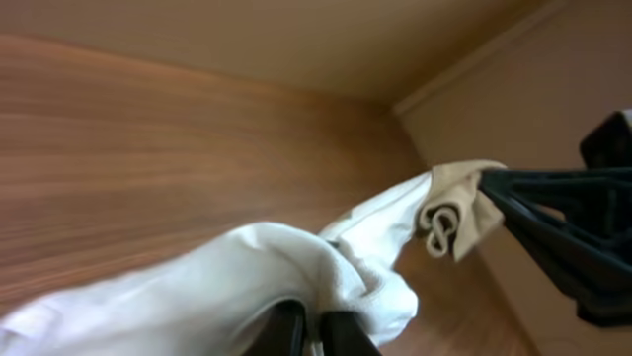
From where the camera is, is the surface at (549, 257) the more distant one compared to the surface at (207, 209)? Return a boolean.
false
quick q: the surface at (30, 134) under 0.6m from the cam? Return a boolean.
true
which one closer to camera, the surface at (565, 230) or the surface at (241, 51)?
the surface at (565, 230)
